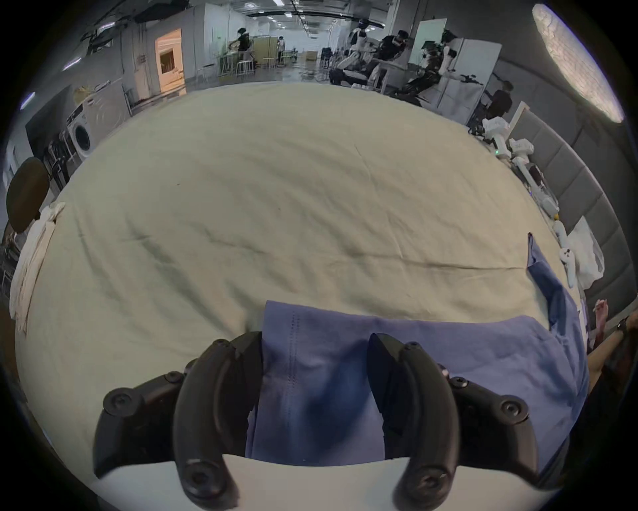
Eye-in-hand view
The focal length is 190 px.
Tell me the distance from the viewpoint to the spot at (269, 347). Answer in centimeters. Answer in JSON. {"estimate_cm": 9.7}
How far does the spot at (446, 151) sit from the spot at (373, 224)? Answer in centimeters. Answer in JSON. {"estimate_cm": 31.0}
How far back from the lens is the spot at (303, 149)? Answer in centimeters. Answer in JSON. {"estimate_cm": 18.9}
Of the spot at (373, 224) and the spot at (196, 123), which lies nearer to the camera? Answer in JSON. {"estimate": "spot at (373, 224)"}
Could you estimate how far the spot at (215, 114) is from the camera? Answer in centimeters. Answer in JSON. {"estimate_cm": 24.8}
